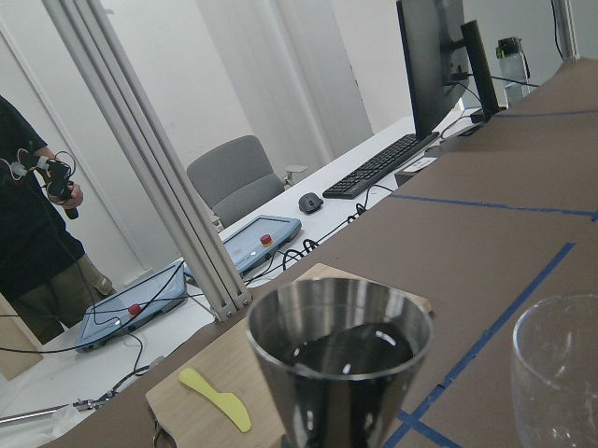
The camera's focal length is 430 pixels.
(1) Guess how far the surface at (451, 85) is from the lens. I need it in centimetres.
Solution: 116.6
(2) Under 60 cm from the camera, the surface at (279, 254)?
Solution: no
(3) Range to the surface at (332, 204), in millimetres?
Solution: 1273
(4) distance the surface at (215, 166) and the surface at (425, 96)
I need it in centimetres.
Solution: 140.0
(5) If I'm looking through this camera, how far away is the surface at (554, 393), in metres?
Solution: 0.172
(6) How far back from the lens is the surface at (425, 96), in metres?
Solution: 1.033
